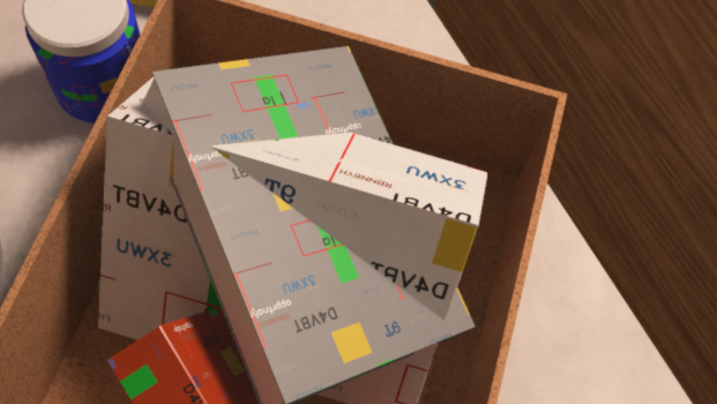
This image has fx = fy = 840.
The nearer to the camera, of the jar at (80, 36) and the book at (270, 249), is the book.
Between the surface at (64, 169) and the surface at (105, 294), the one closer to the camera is the surface at (105, 294).
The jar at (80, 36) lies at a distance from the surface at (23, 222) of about 155 mm.
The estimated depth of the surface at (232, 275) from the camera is 471 mm.
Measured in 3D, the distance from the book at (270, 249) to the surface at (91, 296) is 214 mm.
